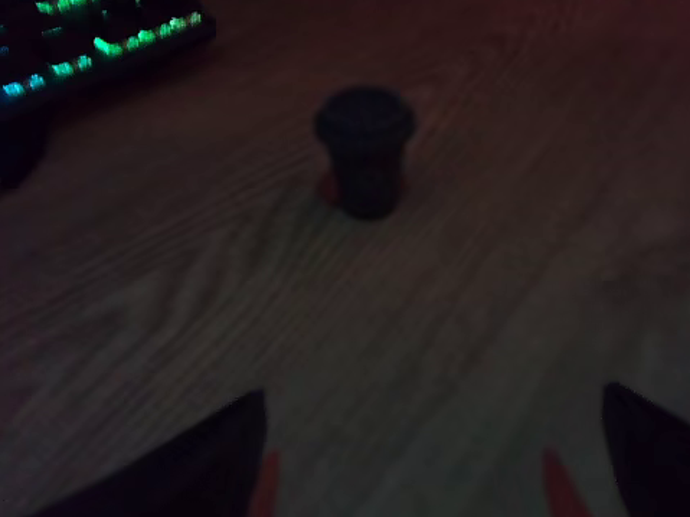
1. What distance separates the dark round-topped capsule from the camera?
22.0 cm
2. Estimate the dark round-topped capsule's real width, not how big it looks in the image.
2.9 cm
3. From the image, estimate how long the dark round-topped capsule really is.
4.7 cm
